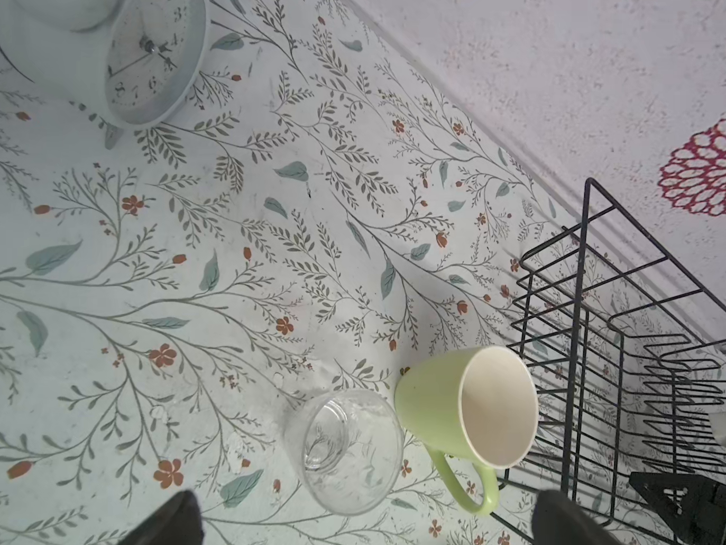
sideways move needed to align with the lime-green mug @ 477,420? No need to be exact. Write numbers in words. right by nine centimetres
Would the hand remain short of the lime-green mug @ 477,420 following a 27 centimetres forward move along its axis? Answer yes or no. no
